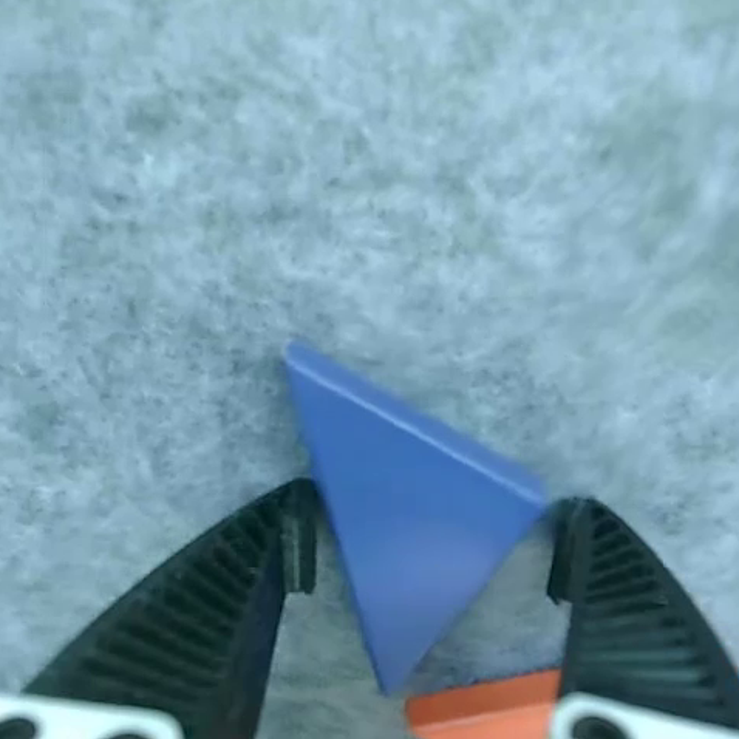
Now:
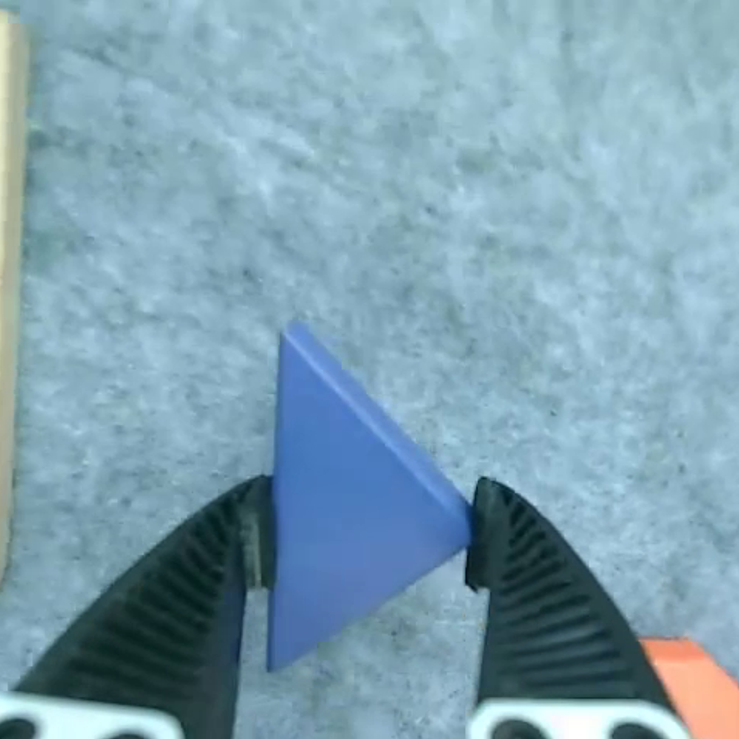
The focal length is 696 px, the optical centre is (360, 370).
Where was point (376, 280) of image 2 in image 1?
[85, 306]
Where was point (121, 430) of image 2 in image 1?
out of view
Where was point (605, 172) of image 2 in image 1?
[326, 72]
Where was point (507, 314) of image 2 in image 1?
[269, 305]
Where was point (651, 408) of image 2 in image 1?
[506, 378]
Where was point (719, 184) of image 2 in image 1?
[498, 40]
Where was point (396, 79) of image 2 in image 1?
out of view
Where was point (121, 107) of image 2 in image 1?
out of view
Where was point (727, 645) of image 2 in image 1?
hidden
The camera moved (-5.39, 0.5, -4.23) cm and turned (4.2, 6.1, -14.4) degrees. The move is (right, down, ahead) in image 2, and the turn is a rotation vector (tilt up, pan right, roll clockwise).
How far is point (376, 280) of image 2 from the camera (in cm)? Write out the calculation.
Match in image 1: (85, 306)
Lens distortion: small
With the camera's turn undone = (85, 306) rotated by (-4.2, -6.1, 14.4) degrees = (18, 276)
Parallax in x = 18 - 376 = -358 px
Pixels from centre = 18 - 360 = -342 px
Depth = (focal length * move right - pixels from centre * move ahead) / parallax = (696 * (-5.39) - (-342) * (-4.23)) / (-358) = (-3751.44 - 1446.66) / (-358) = -5198.1 / (-358) = 14.5 cm
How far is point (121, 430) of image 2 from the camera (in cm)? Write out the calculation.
Match in image 1: out of view, so can't triangulate
Estimated depth: about 15.5 cm
